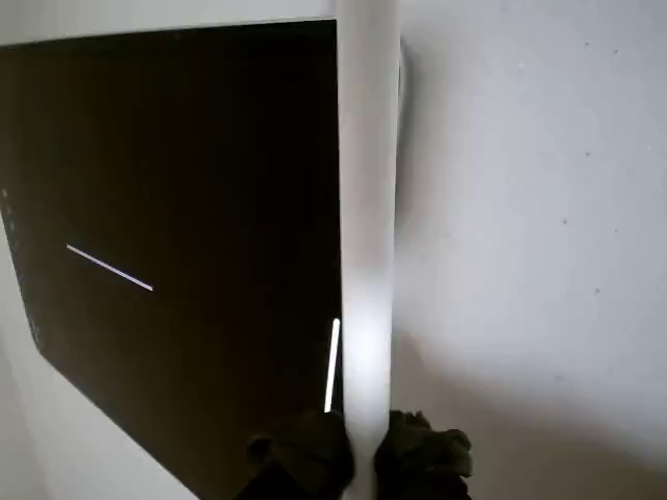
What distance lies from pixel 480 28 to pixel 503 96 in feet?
0.054

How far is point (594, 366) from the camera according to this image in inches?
3.41

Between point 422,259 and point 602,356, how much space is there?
0.155 ft

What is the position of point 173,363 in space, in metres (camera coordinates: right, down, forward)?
(-0.060, 0.041, 0.166)

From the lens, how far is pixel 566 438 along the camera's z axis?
94 mm

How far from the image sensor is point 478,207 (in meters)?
0.093

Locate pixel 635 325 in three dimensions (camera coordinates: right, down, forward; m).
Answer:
(0.074, 0.012, 0.080)

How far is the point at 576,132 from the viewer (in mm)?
78

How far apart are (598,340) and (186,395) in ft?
0.502

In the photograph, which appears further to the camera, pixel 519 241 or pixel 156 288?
pixel 156 288

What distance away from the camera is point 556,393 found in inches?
3.65

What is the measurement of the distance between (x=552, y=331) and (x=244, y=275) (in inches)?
3.47

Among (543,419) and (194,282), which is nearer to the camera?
(543,419)

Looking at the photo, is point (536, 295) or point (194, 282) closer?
point (536, 295)

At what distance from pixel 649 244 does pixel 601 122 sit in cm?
2.8

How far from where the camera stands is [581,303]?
8.5 centimetres

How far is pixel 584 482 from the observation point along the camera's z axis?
94mm

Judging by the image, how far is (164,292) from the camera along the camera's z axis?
155 mm

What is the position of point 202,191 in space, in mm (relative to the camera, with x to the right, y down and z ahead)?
(-35, -28, 123)

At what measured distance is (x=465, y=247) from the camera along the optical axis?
0.317ft
